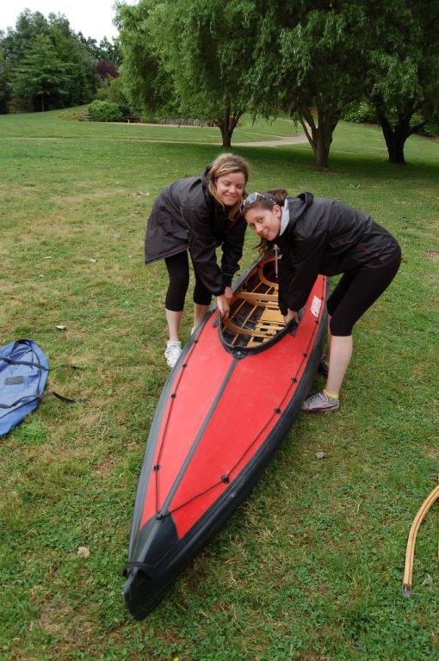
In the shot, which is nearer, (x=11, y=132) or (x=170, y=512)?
(x=170, y=512)

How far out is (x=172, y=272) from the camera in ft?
12.6

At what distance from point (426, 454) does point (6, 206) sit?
7848 millimetres

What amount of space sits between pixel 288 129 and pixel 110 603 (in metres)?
40.4

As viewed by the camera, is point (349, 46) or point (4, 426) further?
point (349, 46)

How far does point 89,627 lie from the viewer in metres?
2.17

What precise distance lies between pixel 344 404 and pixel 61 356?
2.56 metres

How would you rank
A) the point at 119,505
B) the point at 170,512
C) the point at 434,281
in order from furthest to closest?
the point at 434,281, the point at 119,505, the point at 170,512

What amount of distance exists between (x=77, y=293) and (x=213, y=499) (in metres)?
3.58

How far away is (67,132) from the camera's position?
23062mm

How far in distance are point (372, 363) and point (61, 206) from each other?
6611 mm

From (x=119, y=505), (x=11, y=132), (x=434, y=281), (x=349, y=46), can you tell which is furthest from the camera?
(x=11, y=132)

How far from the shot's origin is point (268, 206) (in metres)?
2.82

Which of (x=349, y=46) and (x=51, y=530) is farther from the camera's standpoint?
(x=349, y=46)

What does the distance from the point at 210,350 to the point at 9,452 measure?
5.13 ft

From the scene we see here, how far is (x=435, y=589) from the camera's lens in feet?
7.88

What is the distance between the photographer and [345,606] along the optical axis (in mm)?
2301

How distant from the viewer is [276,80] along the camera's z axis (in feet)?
37.9

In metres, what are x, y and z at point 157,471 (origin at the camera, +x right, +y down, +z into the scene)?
(-0.35, 0.80, 2.56)

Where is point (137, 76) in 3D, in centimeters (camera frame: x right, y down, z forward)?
(-341, -1054, 1872)

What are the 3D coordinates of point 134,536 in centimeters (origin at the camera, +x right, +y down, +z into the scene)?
(-43, 105, 229)

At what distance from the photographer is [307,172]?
14.5m

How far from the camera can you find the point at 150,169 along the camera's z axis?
42.9 feet
